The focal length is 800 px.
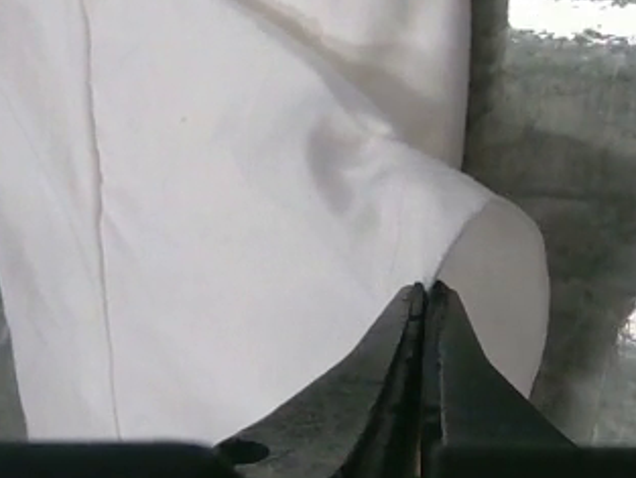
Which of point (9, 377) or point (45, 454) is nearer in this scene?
point (45, 454)

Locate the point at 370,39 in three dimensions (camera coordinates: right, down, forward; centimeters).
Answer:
(1.2, -4.6, 18.3)

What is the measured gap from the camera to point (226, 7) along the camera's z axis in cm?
22.4

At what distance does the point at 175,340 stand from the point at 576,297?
6.24 inches

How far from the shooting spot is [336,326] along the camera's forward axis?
0.22 m

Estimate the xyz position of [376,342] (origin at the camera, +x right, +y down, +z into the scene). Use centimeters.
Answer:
(0.9, 1.5, 11.4)

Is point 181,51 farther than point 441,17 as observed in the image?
Yes

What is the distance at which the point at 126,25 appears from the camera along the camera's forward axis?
10.69 inches

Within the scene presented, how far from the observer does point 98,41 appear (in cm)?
28.7

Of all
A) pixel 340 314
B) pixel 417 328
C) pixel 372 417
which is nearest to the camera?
pixel 372 417

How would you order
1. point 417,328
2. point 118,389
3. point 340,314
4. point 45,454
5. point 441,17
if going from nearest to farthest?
point 45,454, point 417,328, point 441,17, point 340,314, point 118,389

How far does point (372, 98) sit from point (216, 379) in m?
0.13

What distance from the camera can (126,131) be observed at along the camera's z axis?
0.941 ft

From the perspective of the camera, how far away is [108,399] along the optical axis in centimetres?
33.3

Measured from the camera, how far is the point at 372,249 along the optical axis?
0.20 metres

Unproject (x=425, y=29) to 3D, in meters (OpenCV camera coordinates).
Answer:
(0.024, -0.046, 0.174)

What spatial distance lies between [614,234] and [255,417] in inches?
5.58

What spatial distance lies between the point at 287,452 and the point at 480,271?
3.87 inches

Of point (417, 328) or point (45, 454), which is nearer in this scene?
point (45, 454)

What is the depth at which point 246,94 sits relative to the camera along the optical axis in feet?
0.74

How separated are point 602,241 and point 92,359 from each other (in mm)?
232

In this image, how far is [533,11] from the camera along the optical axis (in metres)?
0.17

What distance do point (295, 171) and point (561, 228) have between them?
0.07 metres
